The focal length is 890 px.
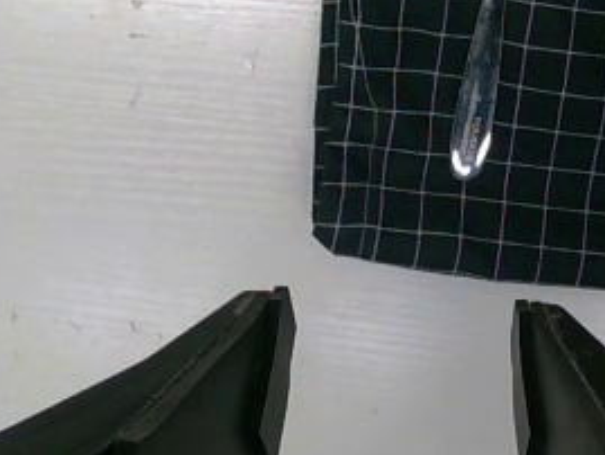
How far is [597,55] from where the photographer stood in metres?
0.329

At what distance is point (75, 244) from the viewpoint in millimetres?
390

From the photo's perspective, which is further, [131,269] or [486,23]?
[131,269]

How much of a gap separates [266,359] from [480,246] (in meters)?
0.223

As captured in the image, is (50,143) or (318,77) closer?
(318,77)

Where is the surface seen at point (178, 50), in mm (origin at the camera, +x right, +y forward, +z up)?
(-48, 360, 70)

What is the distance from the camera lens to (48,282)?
15.63 inches

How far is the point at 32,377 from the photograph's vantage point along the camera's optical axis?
16.21 inches

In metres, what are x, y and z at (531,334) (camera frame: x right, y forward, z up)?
(0.035, 0.132, -0.016)

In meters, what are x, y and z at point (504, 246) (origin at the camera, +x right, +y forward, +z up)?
(0.083, 0.354, -0.008)

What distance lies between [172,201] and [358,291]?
3.42 inches

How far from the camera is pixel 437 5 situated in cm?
33.2

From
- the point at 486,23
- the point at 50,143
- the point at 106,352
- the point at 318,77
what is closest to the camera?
the point at 486,23

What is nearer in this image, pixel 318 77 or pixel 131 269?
pixel 318 77

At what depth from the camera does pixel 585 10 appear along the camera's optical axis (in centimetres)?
32.5

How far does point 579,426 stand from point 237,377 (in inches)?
2.04

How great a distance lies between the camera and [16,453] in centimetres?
8.7

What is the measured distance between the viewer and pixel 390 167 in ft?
1.156

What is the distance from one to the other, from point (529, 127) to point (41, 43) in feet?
0.643

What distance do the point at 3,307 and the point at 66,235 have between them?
0.147 feet

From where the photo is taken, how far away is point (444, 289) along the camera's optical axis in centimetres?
37.7

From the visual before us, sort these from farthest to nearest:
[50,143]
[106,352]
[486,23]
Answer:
[106,352], [50,143], [486,23]
